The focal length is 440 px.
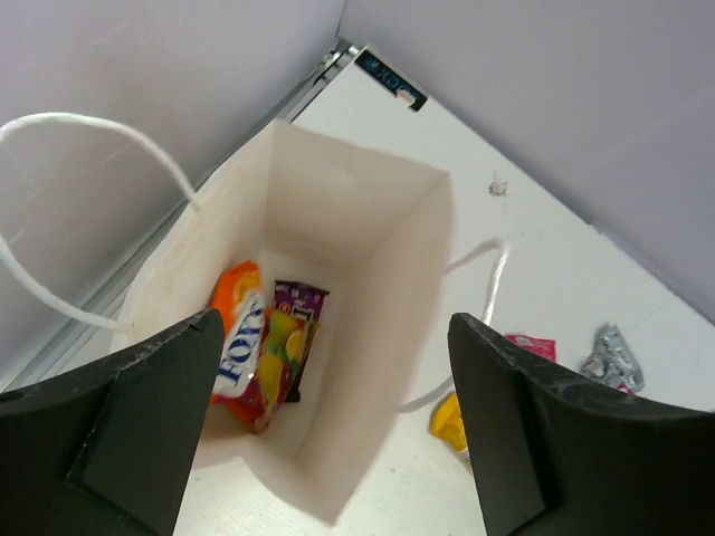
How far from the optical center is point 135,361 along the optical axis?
0.321 ft

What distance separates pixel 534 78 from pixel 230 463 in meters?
0.548

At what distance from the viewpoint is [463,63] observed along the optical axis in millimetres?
551

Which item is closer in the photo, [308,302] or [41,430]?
[41,430]

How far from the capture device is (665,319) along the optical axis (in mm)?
624

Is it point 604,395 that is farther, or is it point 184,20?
point 184,20

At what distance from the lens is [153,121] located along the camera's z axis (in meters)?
0.372

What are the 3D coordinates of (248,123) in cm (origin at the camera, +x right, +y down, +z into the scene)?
(-12.7, -18.8, 55.3)

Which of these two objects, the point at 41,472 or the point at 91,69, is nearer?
the point at 41,472

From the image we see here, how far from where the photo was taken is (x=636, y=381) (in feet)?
1.890

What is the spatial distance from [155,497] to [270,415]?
0.372 m

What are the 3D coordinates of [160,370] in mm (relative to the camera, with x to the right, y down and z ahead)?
(-45, 24, 105)

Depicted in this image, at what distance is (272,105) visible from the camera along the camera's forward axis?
0.583 meters

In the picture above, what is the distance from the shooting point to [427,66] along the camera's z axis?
587mm

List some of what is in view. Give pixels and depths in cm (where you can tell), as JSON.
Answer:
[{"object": "purple packet", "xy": [299, 298], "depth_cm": 48.8}, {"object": "orange-pink candy bag", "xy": [238, 341]}]

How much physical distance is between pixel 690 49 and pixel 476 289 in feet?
1.041

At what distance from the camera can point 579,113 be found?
51.4 cm

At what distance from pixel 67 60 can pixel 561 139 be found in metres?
0.534
